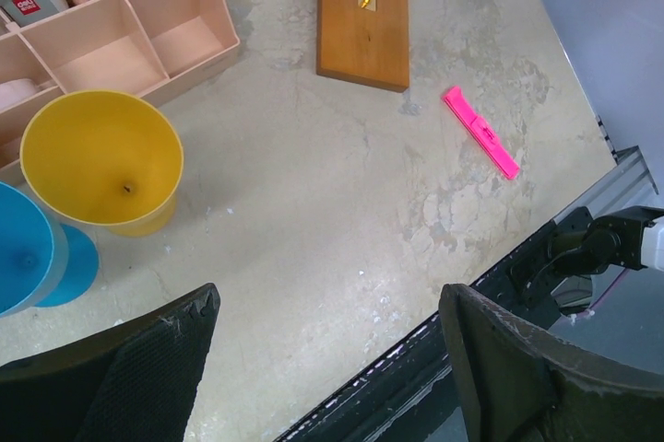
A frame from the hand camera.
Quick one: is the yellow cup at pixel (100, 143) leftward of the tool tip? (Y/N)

Y.

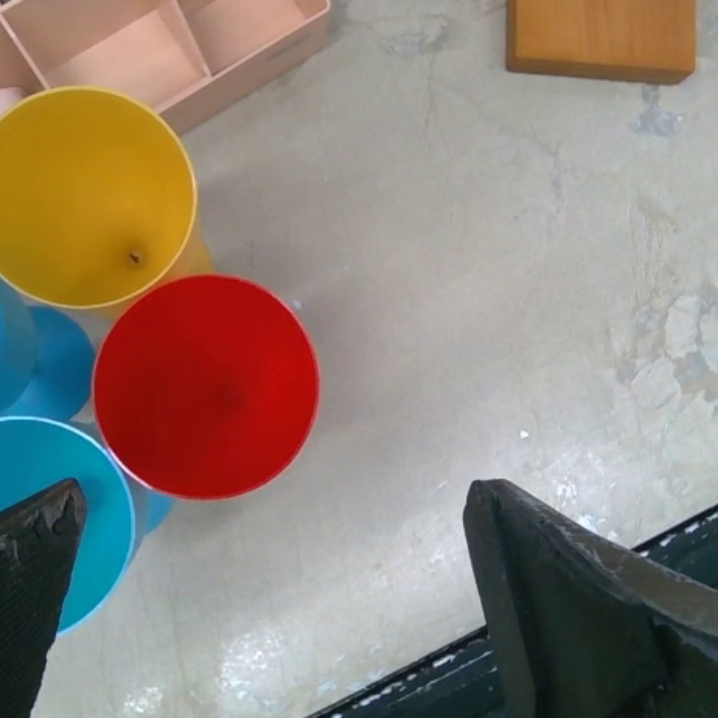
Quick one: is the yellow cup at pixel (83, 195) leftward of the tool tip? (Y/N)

Y.

